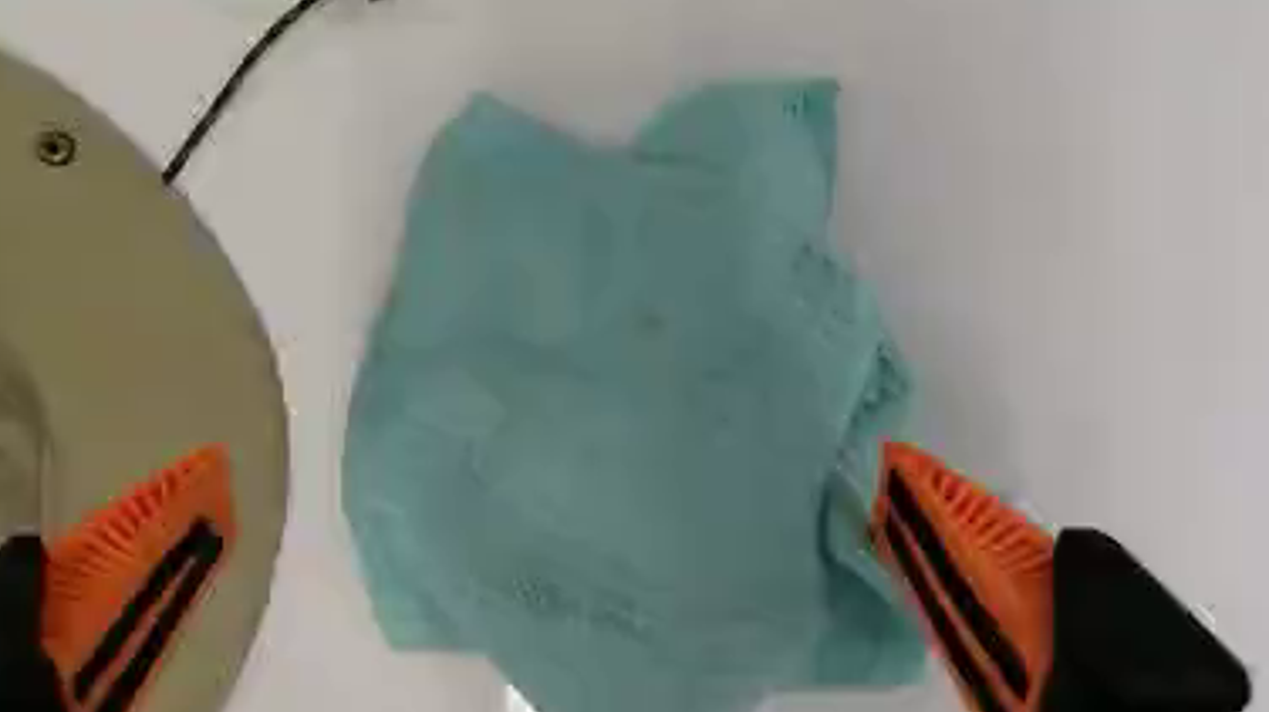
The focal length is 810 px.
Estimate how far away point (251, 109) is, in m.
0.280
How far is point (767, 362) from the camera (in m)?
0.231
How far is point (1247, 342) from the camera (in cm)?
25.7
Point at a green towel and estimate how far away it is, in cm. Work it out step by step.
Position in the image: (615, 426)
Edge pixels: (343, 456), (902, 422)
Apparent size = sqrt((902 - 343)**2 + (456 - 422)**2) = 560 px
Actual size ~ 17.7 cm
Distance = focal length * actual size / apparent size = 810 * 17.7 / 560 = 25.6 cm
